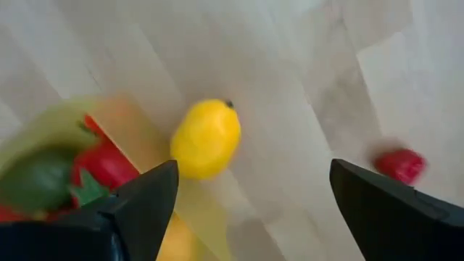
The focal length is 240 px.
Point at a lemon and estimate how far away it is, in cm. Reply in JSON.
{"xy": [205, 139], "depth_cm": 17.1}
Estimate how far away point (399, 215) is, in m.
0.07
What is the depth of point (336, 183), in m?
0.10
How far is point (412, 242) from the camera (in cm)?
6.5
